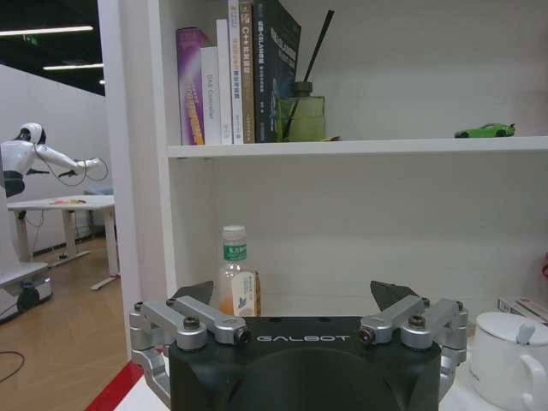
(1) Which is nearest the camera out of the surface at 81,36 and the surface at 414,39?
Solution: The surface at 414,39.
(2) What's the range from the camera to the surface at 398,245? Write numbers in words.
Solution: Seventy-six centimetres.
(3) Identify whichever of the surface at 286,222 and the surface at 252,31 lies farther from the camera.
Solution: The surface at 286,222.
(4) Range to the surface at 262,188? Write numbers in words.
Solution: Seventy-eight centimetres.
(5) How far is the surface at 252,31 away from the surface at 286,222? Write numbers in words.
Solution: Forty centimetres.
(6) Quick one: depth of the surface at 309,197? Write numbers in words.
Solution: Seventy-seven centimetres.
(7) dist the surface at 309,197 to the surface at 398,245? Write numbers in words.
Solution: Twenty-three centimetres.
